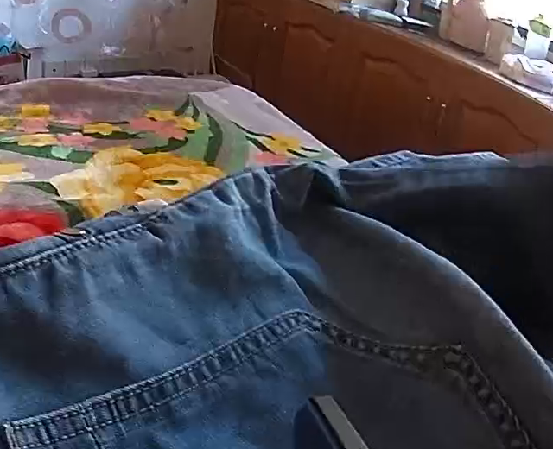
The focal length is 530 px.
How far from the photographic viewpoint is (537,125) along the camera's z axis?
1287 mm

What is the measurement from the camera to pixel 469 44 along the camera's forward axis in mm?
1616

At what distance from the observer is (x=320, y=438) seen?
0.101 meters

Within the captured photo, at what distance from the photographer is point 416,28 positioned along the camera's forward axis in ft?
5.654

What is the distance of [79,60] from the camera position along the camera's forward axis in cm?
182.5

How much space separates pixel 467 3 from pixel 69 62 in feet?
4.605

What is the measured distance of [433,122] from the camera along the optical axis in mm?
1521

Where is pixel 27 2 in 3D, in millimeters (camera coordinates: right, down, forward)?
(-807, -798, 1612)

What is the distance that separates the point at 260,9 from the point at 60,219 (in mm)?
1496

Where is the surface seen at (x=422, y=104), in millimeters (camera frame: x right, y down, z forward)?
(448, -353, 1538)

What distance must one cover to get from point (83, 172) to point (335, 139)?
3.613ft

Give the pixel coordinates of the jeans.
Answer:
(132, 432)

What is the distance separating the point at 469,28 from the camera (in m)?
1.604

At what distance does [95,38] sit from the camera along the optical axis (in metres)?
1.829

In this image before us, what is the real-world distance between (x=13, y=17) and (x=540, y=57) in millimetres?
1742
